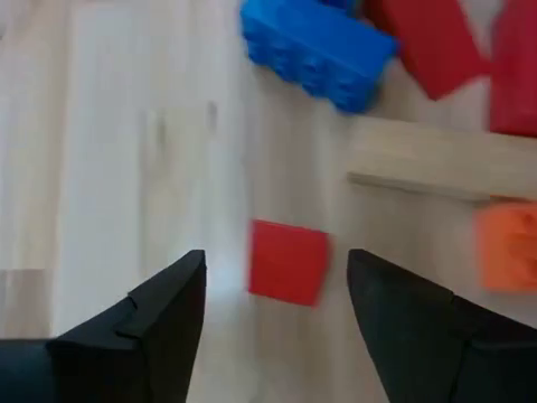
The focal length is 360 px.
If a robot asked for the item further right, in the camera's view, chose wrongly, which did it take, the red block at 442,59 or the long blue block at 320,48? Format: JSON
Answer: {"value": "the long blue block"}
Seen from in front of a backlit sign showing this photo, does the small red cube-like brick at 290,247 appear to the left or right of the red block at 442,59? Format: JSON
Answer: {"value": "left"}
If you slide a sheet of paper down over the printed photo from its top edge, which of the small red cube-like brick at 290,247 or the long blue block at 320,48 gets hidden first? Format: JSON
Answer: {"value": "the long blue block"}
